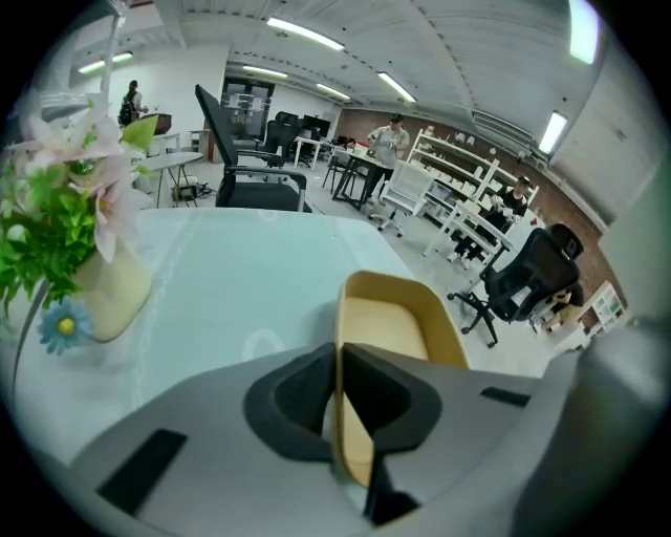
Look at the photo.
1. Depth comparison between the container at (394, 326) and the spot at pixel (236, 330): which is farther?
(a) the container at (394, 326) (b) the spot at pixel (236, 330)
(a)
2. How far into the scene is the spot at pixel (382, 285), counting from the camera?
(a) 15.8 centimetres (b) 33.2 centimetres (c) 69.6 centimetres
(a)
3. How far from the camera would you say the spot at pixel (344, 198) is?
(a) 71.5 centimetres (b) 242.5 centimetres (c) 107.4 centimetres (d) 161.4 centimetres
(b)
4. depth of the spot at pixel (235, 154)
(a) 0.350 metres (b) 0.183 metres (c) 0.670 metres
(c)
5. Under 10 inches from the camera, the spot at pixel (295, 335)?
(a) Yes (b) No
(a)
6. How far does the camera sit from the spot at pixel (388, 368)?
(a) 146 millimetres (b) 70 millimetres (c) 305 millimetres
(b)
